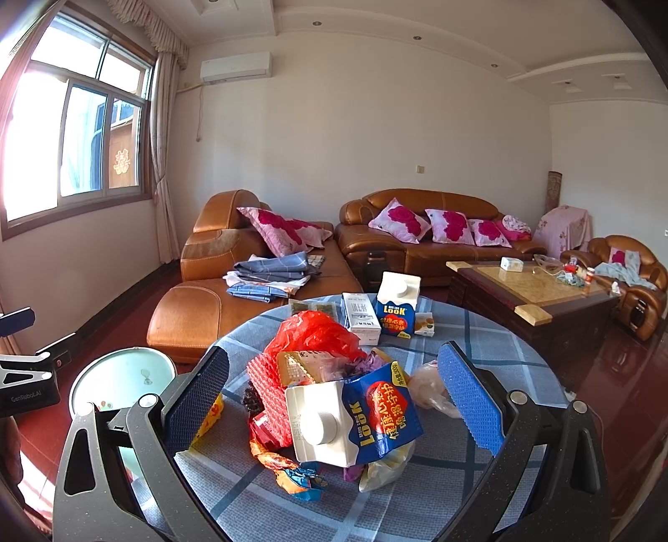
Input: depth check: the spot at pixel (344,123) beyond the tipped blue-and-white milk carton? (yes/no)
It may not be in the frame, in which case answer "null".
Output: Yes.
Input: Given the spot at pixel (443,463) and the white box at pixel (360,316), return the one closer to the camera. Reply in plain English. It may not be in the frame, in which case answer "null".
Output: The closer one is the spot at pixel (443,463).
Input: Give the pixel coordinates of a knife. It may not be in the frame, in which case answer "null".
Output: null
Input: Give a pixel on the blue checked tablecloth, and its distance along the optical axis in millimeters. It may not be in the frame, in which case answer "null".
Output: (479,341), 413 millimeters
